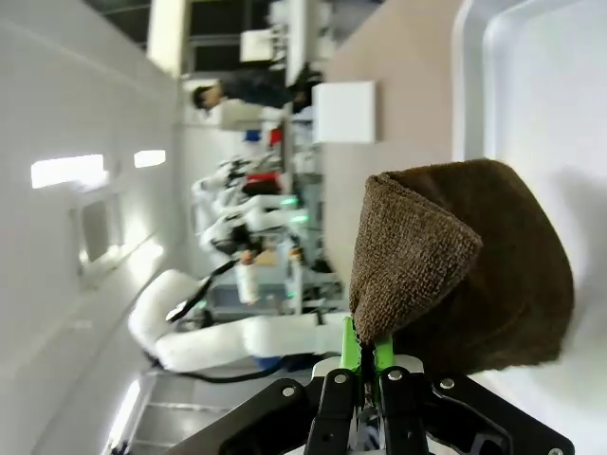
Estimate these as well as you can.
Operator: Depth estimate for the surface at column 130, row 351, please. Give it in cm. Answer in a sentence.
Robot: The camera is separated from the surface at column 130, row 351 by 333 cm.
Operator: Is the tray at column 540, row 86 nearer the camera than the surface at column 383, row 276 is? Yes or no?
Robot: no
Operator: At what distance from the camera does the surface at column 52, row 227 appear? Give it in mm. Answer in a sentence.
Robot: The distance between the lens and the surface at column 52, row 227 is 2096 mm.
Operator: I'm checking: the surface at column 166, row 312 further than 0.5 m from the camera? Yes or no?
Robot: yes
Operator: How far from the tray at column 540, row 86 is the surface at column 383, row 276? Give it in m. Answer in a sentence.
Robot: distance from the surface at column 383, row 276 to the tray at column 540, row 86 is roughly 0.21 m
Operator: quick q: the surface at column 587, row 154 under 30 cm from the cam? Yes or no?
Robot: yes
